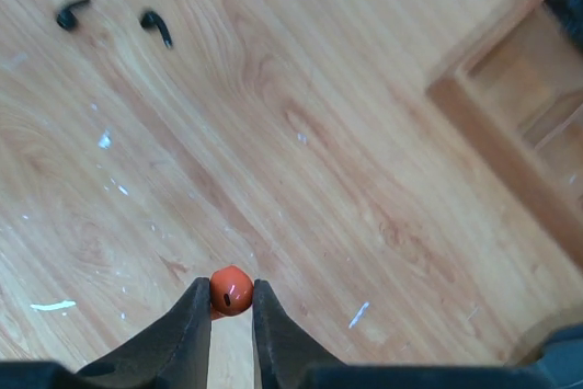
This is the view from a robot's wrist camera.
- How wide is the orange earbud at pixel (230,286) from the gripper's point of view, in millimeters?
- For the orange earbud at pixel (230,286), the width is 14 millimeters.
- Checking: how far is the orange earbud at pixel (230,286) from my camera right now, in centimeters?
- The distance between the lens and the orange earbud at pixel (230,286) is 13.9 centimeters.
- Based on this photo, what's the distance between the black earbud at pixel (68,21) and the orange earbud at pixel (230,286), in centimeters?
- The actual distance between the black earbud at pixel (68,21) and the orange earbud at pixel (230,286) is close to 30.2 centimeters.
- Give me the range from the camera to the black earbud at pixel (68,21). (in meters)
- The depth of the black earbud at pixel (68,21) is 0.333 meters.
